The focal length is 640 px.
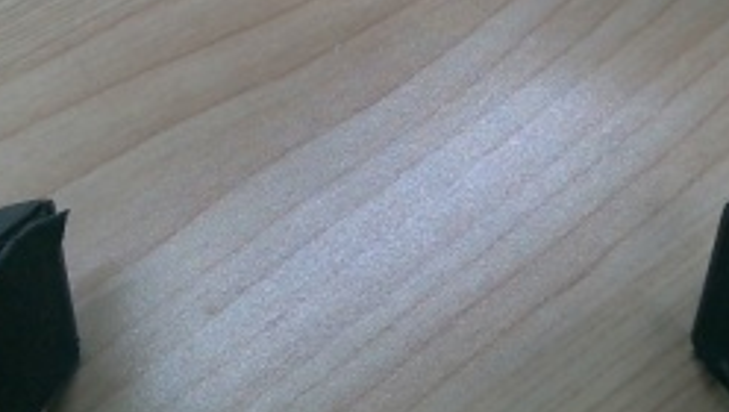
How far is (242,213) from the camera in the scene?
0.333 ft

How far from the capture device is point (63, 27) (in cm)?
11.6

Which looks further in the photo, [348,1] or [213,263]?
[348,1]

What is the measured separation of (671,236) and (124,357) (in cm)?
8.7

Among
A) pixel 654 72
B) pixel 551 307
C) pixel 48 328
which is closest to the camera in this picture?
pixel 48 328

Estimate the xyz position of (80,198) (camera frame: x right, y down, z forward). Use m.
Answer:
(-0.046, -0.001, 0.101)

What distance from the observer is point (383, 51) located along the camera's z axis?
11.7cm

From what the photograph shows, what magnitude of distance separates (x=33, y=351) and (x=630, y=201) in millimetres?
91

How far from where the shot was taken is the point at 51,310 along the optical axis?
76 millimetres

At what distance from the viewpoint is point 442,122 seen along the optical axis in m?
0.11

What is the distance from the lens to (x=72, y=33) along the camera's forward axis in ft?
0.38

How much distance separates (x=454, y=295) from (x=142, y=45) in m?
0.07

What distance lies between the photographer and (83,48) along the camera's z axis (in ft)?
0.37

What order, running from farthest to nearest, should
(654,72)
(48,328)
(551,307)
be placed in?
1. (654,72)
2. (551,307)
3. (48,328)

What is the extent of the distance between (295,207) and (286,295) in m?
0.01

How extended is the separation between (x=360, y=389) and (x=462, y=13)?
72 millimetres

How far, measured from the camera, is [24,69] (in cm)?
11.1

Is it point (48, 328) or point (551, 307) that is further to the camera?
point (551, 307)

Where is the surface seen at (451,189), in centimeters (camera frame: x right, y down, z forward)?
(1.4, -0.3, 10.5)

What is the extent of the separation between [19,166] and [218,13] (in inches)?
1.76

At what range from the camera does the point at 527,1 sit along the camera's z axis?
0.404 ft

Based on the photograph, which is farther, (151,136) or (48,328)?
(151,136)

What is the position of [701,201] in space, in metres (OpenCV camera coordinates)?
(0.055, -0.001, 0.107)
